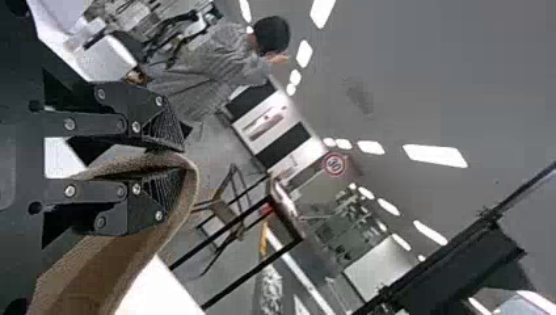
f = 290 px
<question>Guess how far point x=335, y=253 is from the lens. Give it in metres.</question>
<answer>~8.119 metres</answer>
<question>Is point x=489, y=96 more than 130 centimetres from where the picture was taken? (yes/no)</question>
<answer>Yes</answer>
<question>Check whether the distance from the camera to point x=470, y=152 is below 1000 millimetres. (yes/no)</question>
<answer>No</answer>
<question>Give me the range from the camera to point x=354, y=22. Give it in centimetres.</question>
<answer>~342.9 centimetres</answer>
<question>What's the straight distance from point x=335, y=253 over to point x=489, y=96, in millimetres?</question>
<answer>~6527 millimetres</answer>
